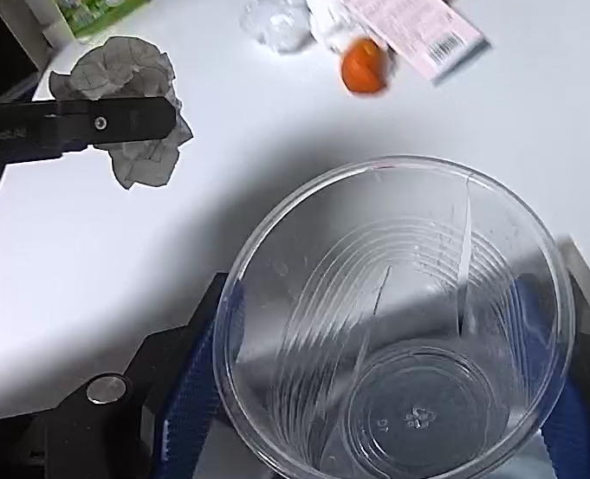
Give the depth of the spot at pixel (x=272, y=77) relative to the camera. The spot at pixel (x=272, y=77) sits about 44.0 centimetres away.
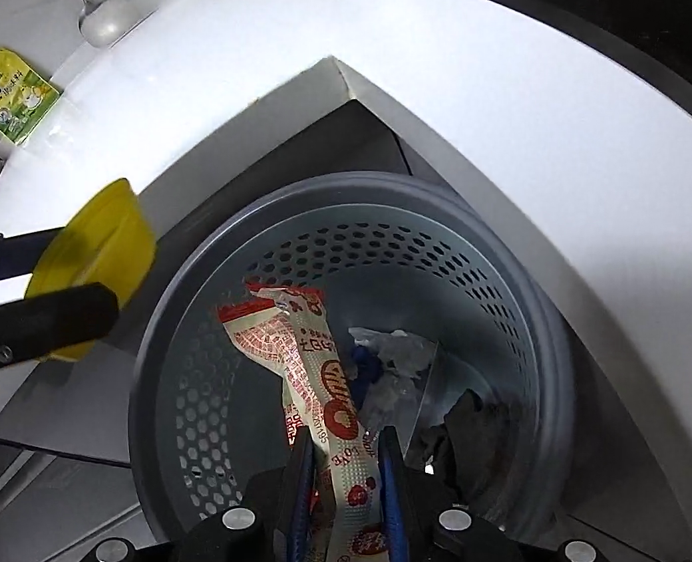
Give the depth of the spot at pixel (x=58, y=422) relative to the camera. The spot at pixel (x=58, y=422) sits about 35.1 centimetres away.
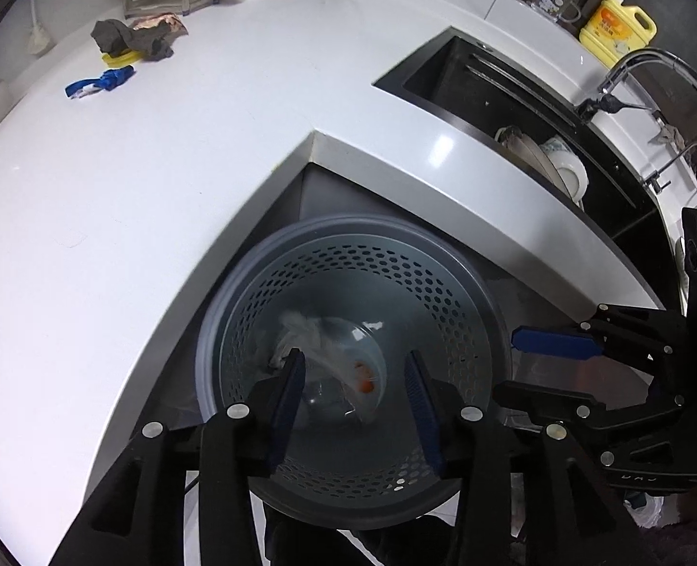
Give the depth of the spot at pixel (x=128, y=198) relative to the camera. The spot at pixel (x=128, y=198) sits about 14.5 centimetres away.
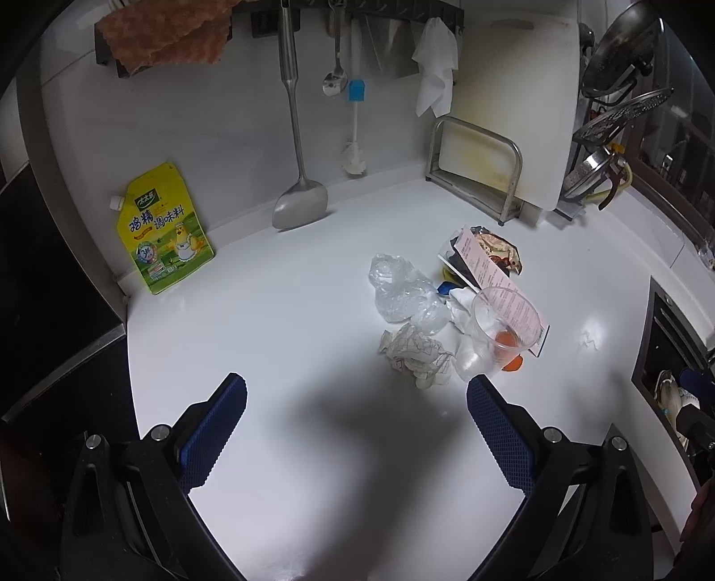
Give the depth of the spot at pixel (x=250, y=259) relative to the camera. The spot at pixel (x=250, y=259) sits about 40.1 centimetres away.
